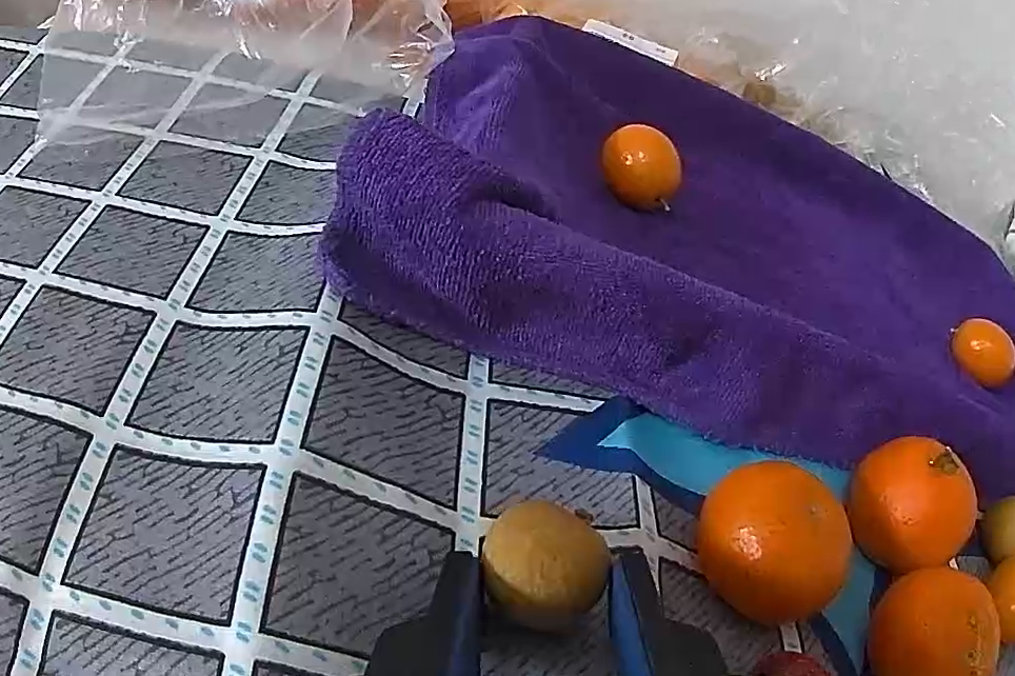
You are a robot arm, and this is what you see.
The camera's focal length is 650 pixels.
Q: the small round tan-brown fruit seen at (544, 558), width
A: 24mm.
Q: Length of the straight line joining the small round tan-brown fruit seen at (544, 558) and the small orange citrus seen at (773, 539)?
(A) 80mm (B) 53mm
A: B
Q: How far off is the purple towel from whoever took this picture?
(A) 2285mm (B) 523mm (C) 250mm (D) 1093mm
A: C
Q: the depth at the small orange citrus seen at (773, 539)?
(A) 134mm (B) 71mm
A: A
